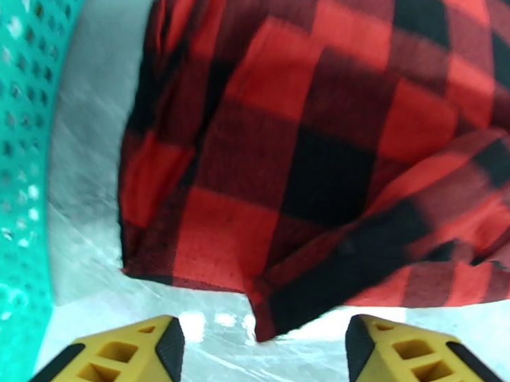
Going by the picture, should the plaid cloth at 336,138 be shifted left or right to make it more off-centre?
Right
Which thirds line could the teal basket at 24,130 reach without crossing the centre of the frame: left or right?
Left
